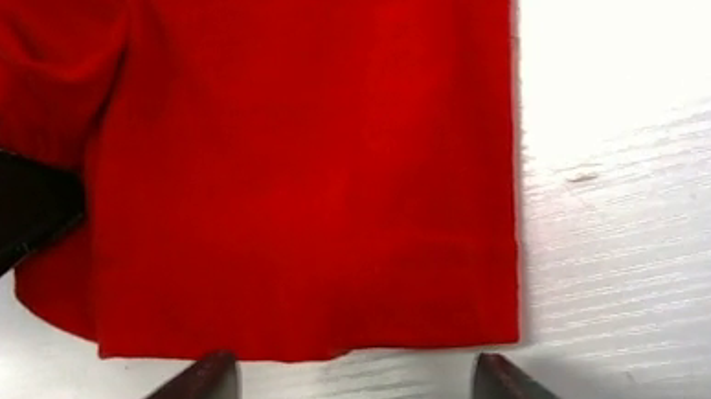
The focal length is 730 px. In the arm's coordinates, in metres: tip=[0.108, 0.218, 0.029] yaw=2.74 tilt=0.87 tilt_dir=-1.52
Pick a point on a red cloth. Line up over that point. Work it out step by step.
Red cloth: at (247, 28)
Spot straight below the gripper: (396, 337)
Gap right in the picture ≈ -0.043 m
Gap up in the picture ≈ 0.076 m
Picture right, in the arm's axes = (cos(yaw), sin(yaw)) = (cos(2.74), sin(2.74)) = (-0.920, 0.391)
Picture up, in the arm's axes = (-sin(yaw), cos(yaw)) = (-0.391, -0.920)
Move = gap right × picture right + gap up × picture up = -0.043 × (-0.920, 0.391) + 0.076 × (-0.391, -0.920) = (0.010, -0.087) m
Goal = tip + move = (0.108, 0.218) + (0.010, -0.087) = (0.118, 0.131) m
Length of the move = √(0.010² + (-0.087)²) = 0.088 m
Lined up already (within 0.02 m)? 0.088 ≥ 0.02, so no
